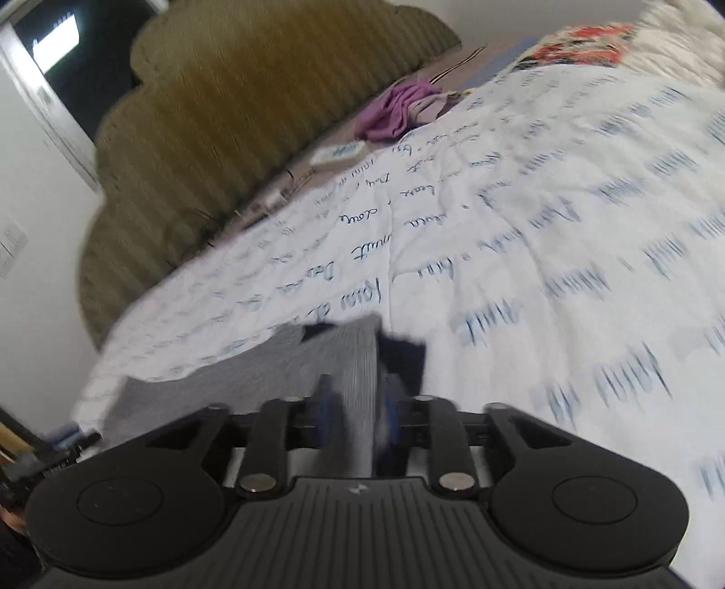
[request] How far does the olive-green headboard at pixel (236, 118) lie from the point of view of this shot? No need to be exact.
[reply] 91cm.
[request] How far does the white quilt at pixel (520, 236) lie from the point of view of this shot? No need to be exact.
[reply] 21cm.
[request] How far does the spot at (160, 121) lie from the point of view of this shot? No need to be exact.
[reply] 78cm.
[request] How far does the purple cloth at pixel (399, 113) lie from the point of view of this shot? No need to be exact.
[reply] 64cm.
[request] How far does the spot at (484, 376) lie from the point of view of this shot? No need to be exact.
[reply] 16cm.
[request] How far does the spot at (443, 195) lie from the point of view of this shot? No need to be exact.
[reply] 30cm.
